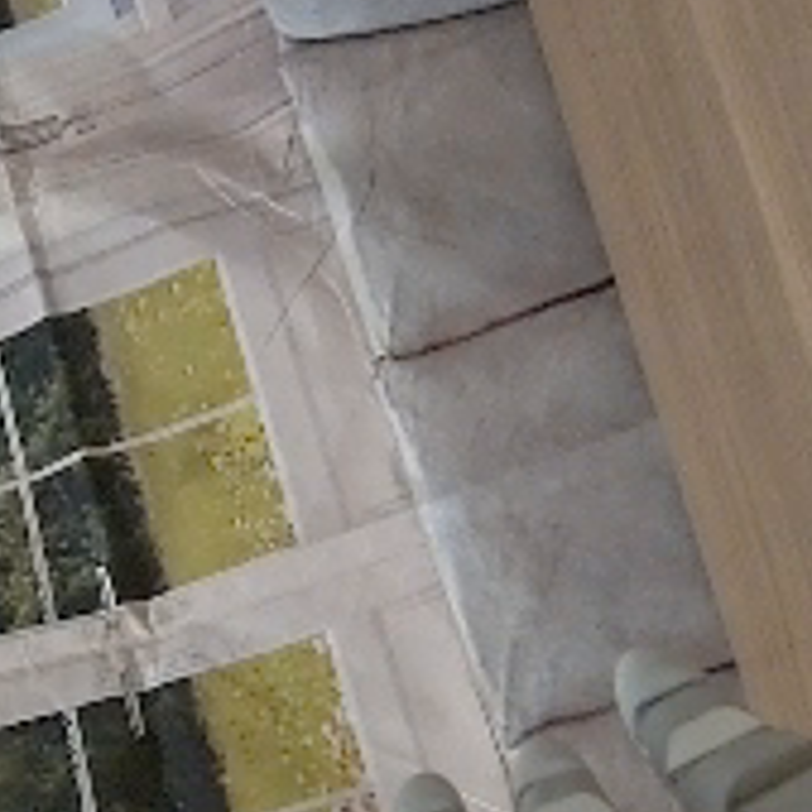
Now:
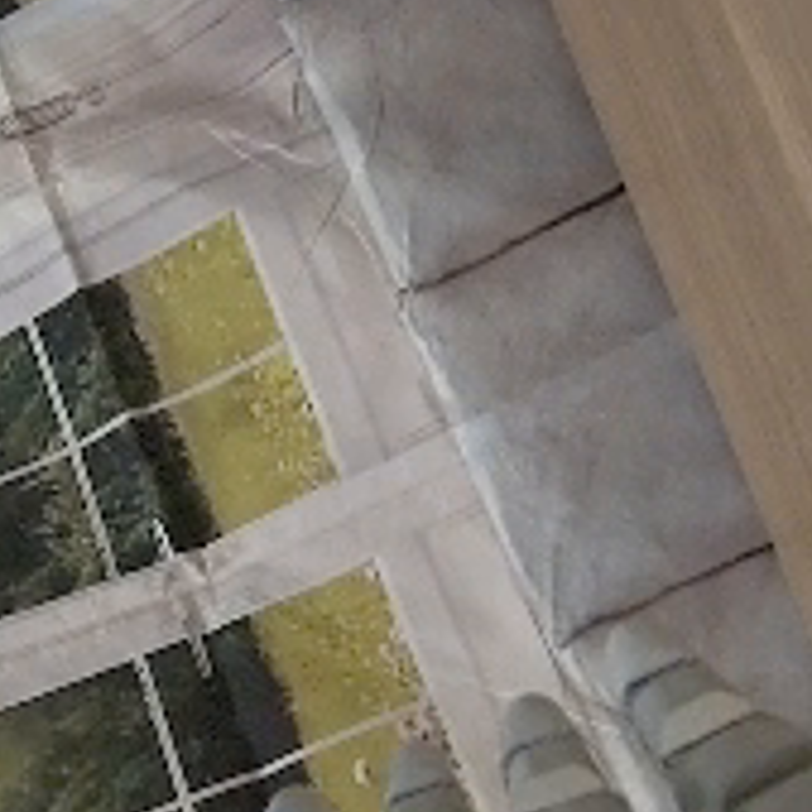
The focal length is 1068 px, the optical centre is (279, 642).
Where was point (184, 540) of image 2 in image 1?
[130, 590]
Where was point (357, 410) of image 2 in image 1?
[322, 476]
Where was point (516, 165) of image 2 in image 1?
[505, 245]
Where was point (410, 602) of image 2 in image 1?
[359, 682]
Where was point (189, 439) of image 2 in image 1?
[145, 486]
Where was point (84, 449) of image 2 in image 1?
[34, 483]
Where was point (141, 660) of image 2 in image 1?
[71, 713]
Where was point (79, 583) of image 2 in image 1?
[13, 624]
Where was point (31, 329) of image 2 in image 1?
out of view
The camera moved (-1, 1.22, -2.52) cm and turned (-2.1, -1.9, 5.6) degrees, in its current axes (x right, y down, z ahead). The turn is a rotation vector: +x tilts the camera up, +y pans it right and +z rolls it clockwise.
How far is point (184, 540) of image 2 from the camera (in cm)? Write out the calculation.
Match in image 1: (130, 590)
Lens distortion: small, but non-square pixels can throw off triangulation
Depth by eye ≈ 54.1 cm
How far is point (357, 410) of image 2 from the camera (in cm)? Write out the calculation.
Match in image 1: (322, 476)
Lens distortion: small, but non-square pixels can throw off triangulation
Depth by eye ≈ 53.9 cm
